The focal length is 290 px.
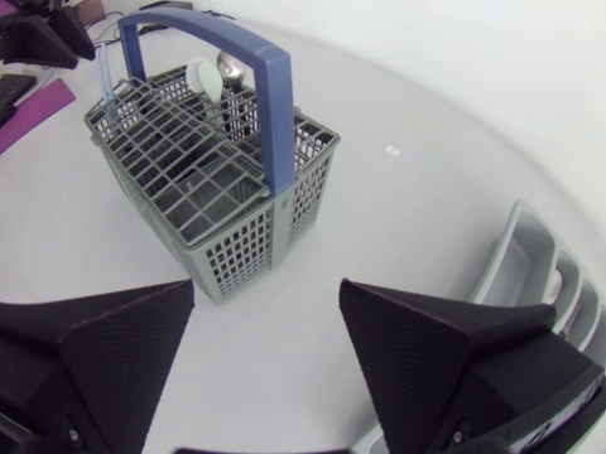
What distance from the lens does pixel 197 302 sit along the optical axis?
0.26 m

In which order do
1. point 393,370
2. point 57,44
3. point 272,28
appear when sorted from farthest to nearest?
point 272,28
point 57,44
point 393,370

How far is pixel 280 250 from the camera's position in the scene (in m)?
0.26

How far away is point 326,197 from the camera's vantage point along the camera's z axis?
13.46 inches

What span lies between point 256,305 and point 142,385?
0.20 meters

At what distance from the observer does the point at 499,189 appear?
0.39 metres

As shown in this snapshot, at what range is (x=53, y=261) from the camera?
0.813ft

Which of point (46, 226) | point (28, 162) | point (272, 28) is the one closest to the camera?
point (46, 226)

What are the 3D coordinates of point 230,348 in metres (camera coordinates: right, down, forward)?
(-0.062, 0.110, 0.235)

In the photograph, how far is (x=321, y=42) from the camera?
640 millimetres

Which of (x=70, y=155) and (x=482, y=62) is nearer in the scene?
(x=70, y=155)

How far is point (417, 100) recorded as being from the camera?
0.51m

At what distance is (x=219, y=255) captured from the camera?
18.5 centimetres

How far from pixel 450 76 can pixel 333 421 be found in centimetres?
63.1

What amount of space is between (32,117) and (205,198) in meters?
0.64

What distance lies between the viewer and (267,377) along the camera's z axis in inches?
8.83

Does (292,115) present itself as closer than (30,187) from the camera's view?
Yes

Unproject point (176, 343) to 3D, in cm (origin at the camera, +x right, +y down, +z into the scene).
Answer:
(-4.2, 4.1, 8.6)

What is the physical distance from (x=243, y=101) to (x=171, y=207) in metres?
0.13

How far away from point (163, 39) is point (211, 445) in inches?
35.88

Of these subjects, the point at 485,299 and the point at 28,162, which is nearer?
the point at 485,299

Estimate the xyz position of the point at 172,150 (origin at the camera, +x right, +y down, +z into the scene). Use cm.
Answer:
(-9.6, -5.6, 19.1)

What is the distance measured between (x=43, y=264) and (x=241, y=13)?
88.5 centimetres
